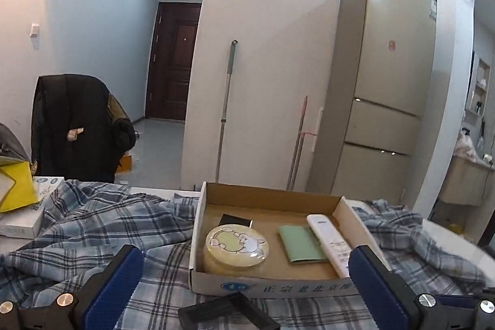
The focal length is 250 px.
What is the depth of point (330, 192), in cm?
140.8
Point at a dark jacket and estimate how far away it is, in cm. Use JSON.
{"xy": [77, 128], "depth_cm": 113.0}
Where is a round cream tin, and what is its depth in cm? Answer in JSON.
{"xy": [236, 250], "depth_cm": 24.9}
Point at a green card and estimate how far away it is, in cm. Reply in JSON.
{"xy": [301, 243], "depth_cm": 33.5}
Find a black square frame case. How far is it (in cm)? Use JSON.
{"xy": [228, 328], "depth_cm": 20.5}
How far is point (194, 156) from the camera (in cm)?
177.3
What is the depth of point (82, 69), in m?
1.951
